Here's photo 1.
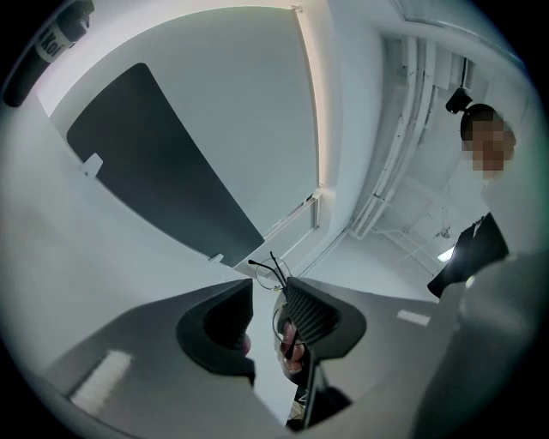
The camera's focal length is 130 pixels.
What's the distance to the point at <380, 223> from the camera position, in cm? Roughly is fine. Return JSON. {"answer_cm": 224}
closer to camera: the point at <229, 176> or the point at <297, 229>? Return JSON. {"answer": "point at <229, 176>"}
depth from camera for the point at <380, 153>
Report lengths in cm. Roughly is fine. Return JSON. {"answer_cm": 125}
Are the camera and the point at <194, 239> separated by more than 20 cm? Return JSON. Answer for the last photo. {"answer": true}
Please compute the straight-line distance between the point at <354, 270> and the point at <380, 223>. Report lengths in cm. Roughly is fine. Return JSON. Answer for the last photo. {"answer_cm": 113}
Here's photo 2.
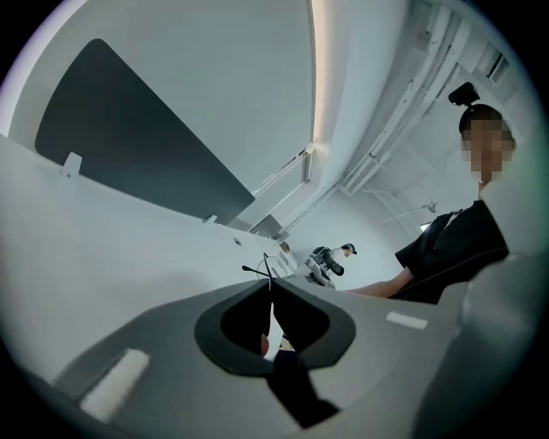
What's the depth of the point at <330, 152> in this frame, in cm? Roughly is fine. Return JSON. {"answer_cm": 110}
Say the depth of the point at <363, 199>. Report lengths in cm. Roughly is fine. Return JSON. {"answer_cm": 259}
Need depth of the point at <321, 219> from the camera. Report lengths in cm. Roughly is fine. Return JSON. {"answer_cm": 273}
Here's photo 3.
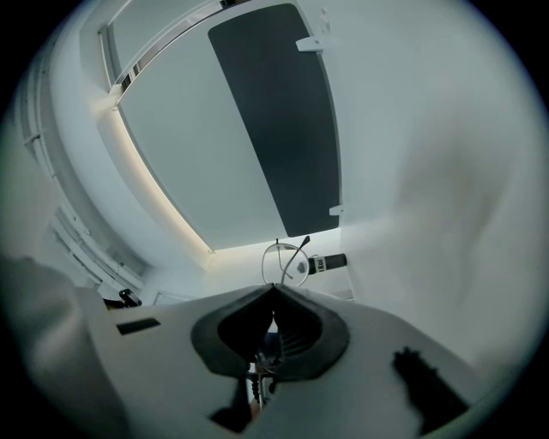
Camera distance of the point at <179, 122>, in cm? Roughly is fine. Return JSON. {"answer_cm": 43}
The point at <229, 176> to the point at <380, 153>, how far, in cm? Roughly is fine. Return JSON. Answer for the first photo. {"answer_cm": 181}
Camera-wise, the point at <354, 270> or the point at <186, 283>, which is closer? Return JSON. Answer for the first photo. {"answer": "point at <186, 283>"}
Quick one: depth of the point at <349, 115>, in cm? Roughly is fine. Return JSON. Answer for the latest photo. {"answer_cm": 25}
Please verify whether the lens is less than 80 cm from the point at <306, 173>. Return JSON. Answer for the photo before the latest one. {"answer": false}
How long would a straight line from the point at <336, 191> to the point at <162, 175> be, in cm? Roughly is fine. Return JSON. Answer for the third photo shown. {"answer_cm": 91}
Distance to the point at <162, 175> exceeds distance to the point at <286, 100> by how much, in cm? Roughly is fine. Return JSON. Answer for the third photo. {"answer_cm": 33}
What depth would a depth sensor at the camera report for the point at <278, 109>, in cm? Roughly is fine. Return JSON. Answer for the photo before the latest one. {"answer_cm": 56}
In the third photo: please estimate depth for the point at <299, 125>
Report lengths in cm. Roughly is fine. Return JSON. {"answer_cm": 32}
